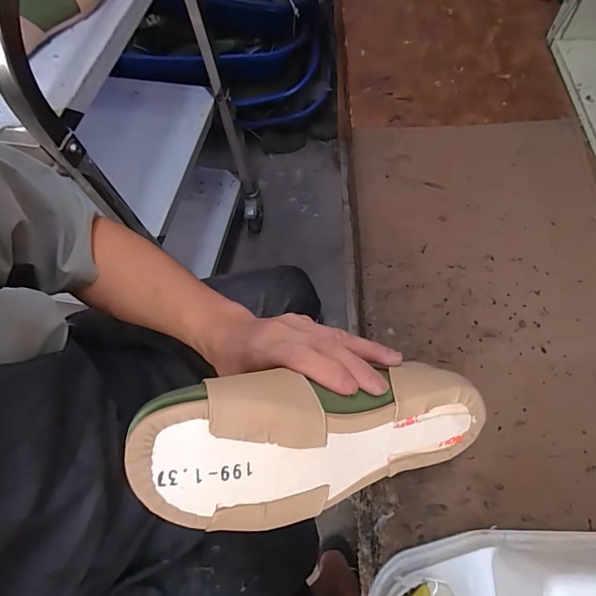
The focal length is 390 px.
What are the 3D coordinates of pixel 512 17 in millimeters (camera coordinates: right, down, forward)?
(322, -419, 526)

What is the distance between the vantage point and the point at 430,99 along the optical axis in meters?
0.485

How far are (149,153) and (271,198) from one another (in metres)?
0.509

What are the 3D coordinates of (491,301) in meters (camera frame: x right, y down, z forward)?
(0.200, 0.003, 0.378)

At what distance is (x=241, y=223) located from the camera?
1285 mm

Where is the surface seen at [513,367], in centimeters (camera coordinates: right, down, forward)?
(20.7, 6.6, 35.3)

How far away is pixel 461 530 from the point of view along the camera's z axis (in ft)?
1.012

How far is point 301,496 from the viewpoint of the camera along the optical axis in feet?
0.791

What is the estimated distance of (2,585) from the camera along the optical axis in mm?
290

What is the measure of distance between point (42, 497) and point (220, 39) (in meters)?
1.071

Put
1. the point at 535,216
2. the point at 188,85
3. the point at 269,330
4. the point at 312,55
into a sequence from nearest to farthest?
the point at 269,330 < the point at 535,216 < the point at 188,85 < the point at 312,55

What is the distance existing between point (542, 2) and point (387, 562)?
2.480 ft

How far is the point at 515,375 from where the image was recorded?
0.351m

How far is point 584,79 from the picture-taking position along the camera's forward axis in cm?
46.0

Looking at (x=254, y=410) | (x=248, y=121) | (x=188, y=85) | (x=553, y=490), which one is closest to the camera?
(x=254, y=410)

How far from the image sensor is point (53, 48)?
0.548m

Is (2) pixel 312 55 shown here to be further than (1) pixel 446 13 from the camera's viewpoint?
Yes

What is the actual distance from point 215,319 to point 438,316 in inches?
8.37

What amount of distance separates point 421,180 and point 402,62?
0.200 meters

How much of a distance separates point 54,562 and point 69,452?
0.244 ft

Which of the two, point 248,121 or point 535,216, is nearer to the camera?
point 535,216

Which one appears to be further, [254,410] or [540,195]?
[540,195]

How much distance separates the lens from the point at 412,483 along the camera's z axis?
0.327m
